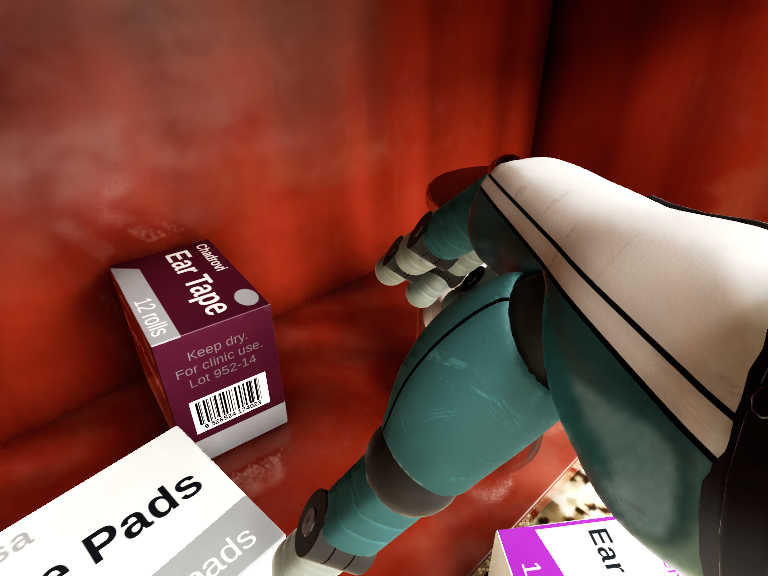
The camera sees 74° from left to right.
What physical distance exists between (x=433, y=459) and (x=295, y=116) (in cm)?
42.1

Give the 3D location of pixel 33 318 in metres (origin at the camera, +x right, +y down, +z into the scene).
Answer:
(-0.259, 0.023, 0.379)

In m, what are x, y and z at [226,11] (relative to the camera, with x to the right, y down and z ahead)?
(-0.120, -0.210, 0.389)

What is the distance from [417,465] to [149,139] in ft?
1.21

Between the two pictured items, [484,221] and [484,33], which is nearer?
[484,221]

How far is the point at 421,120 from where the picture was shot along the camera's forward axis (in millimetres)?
579

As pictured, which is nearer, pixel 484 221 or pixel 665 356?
pixel 665 356

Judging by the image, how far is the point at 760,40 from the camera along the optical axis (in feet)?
1.72

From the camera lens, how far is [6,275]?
14.01 inches

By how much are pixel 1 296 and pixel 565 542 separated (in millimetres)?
398

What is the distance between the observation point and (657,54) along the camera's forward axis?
0.60 metres

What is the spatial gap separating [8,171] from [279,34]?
0.23 meters

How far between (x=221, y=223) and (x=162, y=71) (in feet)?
0.43

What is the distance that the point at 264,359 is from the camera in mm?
371

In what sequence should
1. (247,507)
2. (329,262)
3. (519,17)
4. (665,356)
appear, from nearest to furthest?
(665,356) < (247,507) < (329,262) < (519,17)

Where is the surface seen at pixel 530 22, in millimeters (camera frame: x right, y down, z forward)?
(185, -335, 645)

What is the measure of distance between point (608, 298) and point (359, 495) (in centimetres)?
7.3

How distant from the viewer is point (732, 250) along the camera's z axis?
0.209 ft

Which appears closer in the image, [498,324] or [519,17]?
[498,324]

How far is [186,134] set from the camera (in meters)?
0.40

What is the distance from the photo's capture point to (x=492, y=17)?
59.3cm

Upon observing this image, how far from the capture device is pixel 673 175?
2.072 feet

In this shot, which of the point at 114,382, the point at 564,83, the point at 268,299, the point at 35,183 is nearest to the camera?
the point at 35,183
